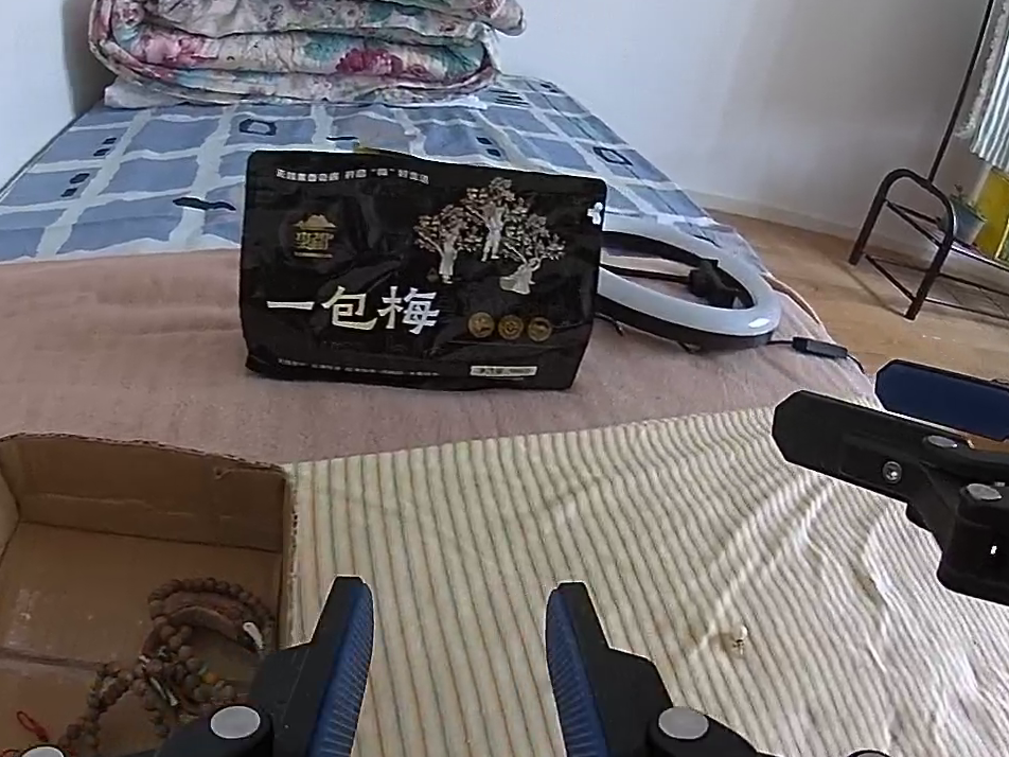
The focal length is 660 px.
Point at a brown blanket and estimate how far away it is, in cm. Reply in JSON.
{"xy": [30, 357], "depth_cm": 40.8}
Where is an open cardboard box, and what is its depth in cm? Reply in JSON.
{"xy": [114, 495], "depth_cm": 29.4}
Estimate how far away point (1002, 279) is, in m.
1.945
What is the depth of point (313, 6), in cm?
89.8
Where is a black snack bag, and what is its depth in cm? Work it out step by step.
Location: (422, 273)
Edges: (239, 257), (597, 283)
Apparent size = √((597 - 239)² + (283 - 257)²) = 359 px
Real size ≈ 23.5 cm
Distance = focal length · real size / apparent size = 660 · 23.5 / 359 = 43.2 cm
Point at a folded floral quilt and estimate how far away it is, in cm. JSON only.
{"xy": [295, 18], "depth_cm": 90.5}
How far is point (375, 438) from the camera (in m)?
0.404
